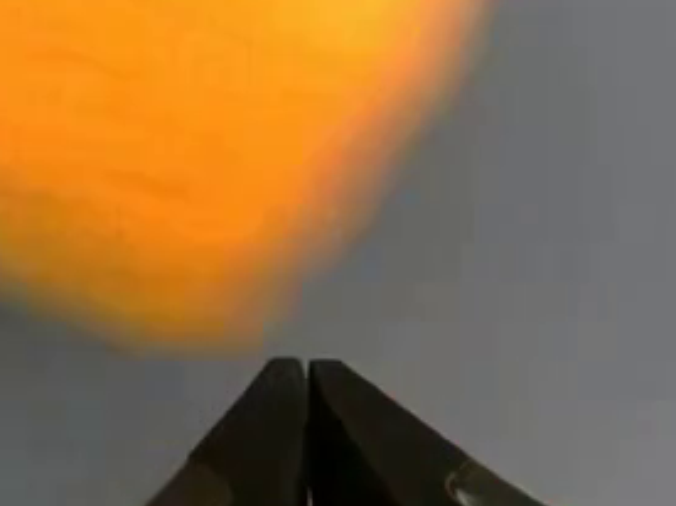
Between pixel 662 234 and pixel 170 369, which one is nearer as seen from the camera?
pixel 170 369

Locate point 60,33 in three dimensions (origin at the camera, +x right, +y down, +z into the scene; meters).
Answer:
(-0.038, -0.030, 0.106)

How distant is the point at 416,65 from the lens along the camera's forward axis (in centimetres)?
13.5

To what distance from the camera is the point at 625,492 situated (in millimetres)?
179

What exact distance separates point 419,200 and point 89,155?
0.057 metres

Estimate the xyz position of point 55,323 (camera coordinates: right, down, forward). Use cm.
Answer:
(-4.1, 1.0, 11.2)

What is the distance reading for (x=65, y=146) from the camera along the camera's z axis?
109 mm

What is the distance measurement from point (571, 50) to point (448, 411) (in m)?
0.069

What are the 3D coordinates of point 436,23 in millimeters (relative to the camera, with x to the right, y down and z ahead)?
(16, -38, 135)

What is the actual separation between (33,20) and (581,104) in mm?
98

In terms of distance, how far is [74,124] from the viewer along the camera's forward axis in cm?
10.9

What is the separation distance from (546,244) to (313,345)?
0.163 ft

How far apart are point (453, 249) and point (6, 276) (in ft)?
0.250

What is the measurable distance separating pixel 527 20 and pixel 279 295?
0.064 m

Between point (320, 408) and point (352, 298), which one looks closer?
point (320, 408)

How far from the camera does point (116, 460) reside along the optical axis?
0.395 ft

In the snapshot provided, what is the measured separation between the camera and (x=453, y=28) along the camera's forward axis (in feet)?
0.449

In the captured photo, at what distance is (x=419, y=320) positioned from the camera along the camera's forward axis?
14.3 cm

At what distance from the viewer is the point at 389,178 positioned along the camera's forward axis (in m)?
0.136

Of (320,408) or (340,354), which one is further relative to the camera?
(340,354)

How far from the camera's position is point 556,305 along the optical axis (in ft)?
0.518
